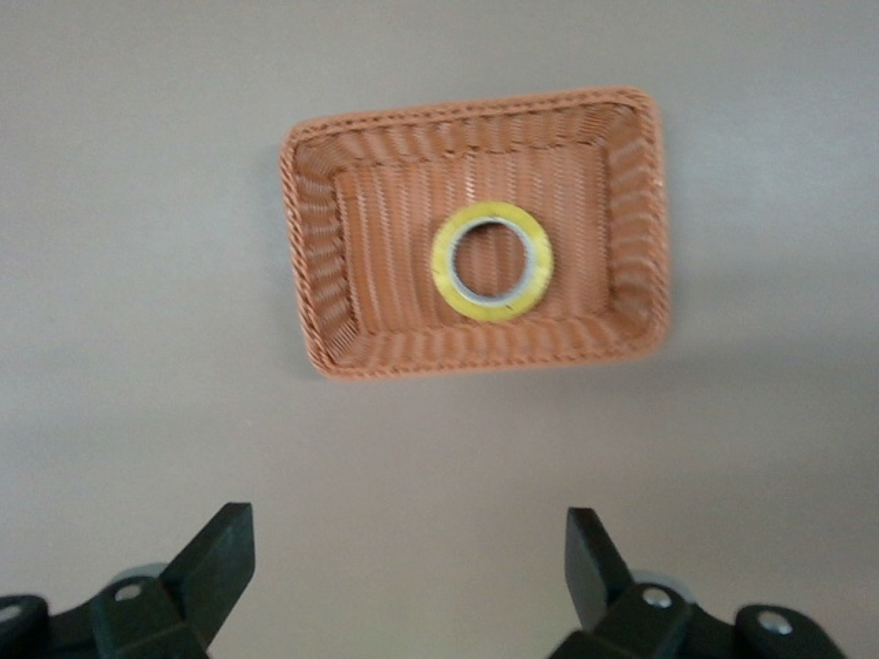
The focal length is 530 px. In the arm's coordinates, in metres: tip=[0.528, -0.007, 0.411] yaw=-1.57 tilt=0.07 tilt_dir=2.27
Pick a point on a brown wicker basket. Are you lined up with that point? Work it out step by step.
Brown wicker basket: pixel (374, 179)
Spot straight below the gripper: (452, 350)
Gap right in the image ≈ -0.078 m
Gap up in the image ≈ 0.172 m
Image right, in the arm's axes = (cos(yaw), sin(yaw)) = (cos(-1.57), sin(-1.57)) = (0.001, -1.000)
Image up, in the arm's axes = (-sin(yaw), cos(yaw)) = (1.000, 0.001)
Move = gap right × image right + gap up × image up = -0.078 × (0.001, -1.000) + 0.172 × (1.000, 0.001) = (0.172, 0.078) m
New position = tip + move = (0.528, -0.007) + (0.172, 0.078) = (0.700, 0.071) m
Distance to move = √(0.172² + 0.078²) = 0.189 m
Lined up (within 0.02 m)? 0.189 ≥ 0.02, so no
